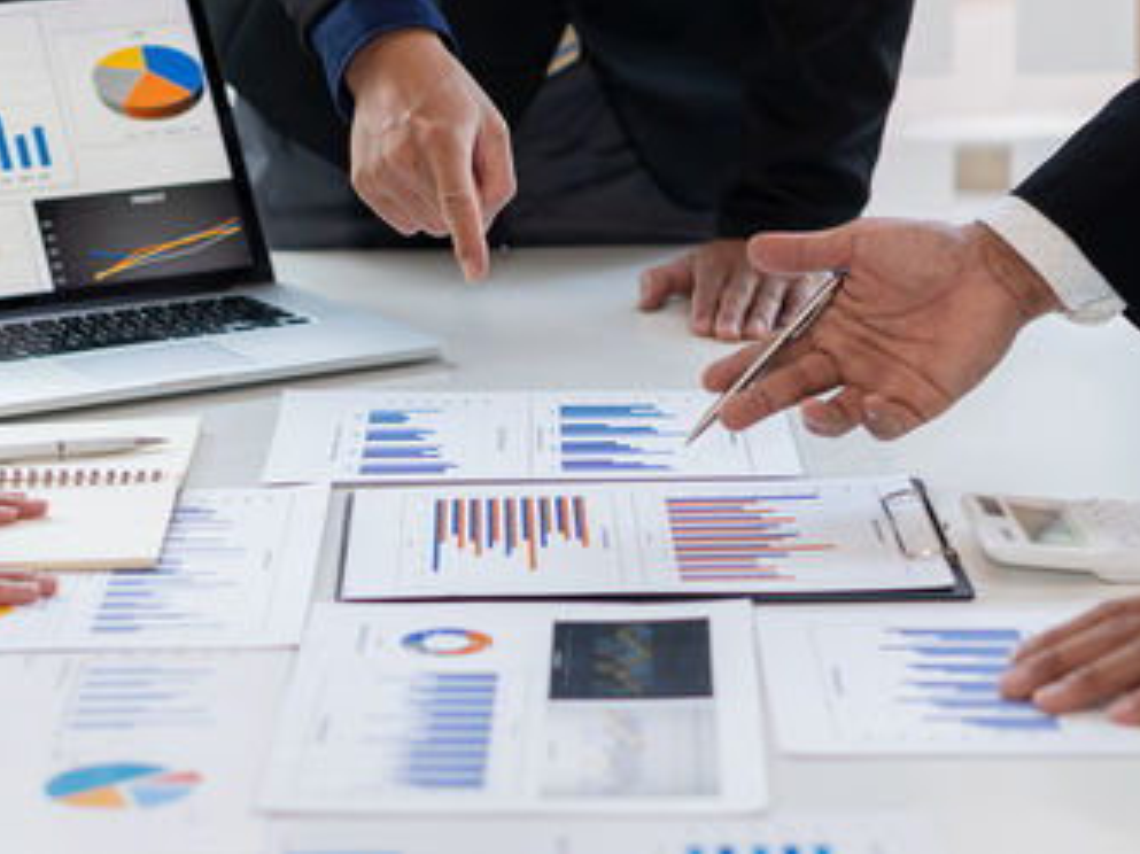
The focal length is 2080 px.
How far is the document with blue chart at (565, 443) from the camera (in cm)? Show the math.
Edge pixels: (271, 436), (795, 436)
True span ≈ 36.7 cm
Span in pixels = 795 - 271 = 524 px
Distance = focal length * true span / span in pixels = 2080 * 36.7 / 524 = 145.7 cm
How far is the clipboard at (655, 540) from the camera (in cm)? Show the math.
Edge pixels: (345, 544), (945, 536)
True span ≈ 34.1 cm
Span in pixels = sqrt((945 - 345)^2 + (544 - 536)^2) = 600 px
Distance = focal length * true span / span in pixels = 2080 * 34.1 / 600 = 118.2 cm
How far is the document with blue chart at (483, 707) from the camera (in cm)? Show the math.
Edge pixels: (283, 707), (760, 707)
True span ≈ 23.4 cm
Span in pixels = 760 - 283 = 477 px
Distance = focal length * true span / span in pixels = 2080 * 23.4 / 477 = 102.0 cm
